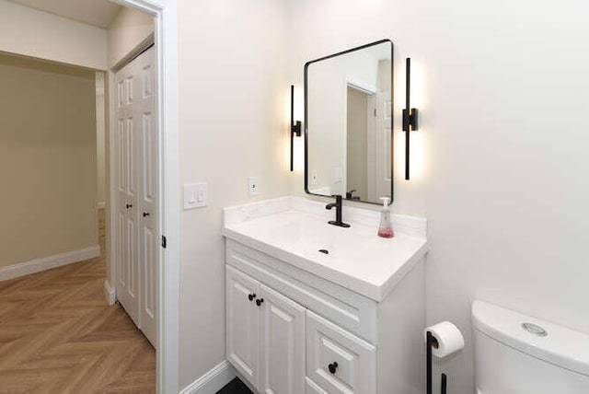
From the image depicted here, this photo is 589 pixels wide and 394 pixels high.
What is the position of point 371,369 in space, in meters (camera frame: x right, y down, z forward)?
(0.26, 0.59, 1.01)

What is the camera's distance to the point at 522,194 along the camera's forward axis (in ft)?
3.79

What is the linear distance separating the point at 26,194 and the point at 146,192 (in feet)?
7.36

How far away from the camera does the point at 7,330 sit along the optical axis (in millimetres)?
2217

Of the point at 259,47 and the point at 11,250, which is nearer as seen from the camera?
the point at 259,47

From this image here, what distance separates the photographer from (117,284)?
8.52ft

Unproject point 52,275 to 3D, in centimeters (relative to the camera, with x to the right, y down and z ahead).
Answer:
(-261, 85, 321)

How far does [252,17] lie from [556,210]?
174cm

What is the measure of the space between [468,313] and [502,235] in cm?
39

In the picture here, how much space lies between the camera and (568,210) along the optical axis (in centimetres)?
106

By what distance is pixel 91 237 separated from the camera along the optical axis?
373cm

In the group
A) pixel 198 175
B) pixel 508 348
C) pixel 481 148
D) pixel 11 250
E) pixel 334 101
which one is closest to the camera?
pixel 508 348

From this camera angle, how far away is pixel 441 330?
1.17 metres

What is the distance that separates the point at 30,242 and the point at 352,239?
11.9 feet

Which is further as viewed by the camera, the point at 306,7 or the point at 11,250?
the point at 11,250

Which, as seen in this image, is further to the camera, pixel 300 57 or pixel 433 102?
pixel 300 57

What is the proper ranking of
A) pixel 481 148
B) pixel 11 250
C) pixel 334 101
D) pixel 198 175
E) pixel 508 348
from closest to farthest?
pixel 508 348 < pixel 481 148 < pixel 198 175 < pixel 334 101 < pixel 11 250

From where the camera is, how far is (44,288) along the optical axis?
2.91 metres

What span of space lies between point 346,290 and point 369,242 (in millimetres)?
414

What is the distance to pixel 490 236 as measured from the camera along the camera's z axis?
4.08ft

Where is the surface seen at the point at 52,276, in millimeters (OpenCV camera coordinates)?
(-2591, 854, 3184)

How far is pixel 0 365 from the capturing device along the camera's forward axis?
185 centimetres

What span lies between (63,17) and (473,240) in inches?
124
